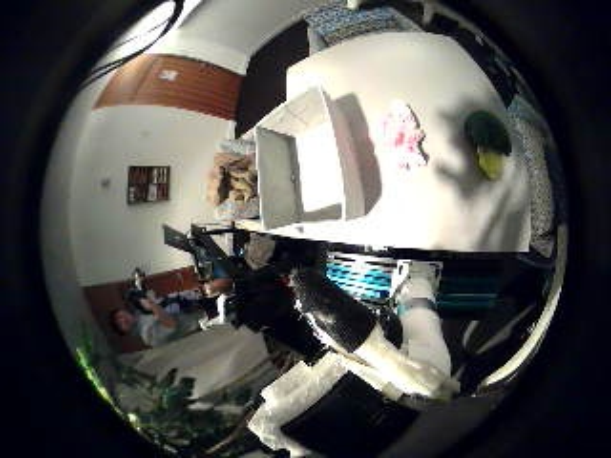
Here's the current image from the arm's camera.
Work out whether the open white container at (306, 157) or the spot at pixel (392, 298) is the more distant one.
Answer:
the open white container at (306, 157)
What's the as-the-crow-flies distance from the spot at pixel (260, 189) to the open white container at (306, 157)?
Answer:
0.201 m
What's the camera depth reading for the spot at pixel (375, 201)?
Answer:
0.352 m
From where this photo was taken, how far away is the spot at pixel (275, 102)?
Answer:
1.568 m
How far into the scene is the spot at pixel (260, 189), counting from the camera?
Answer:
0.377 m
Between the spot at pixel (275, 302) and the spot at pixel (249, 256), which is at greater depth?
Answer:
the spot at pixel (249, 256)
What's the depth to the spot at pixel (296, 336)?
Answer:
1.198 m
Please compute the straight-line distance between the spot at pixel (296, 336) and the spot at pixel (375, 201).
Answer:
1.475 m
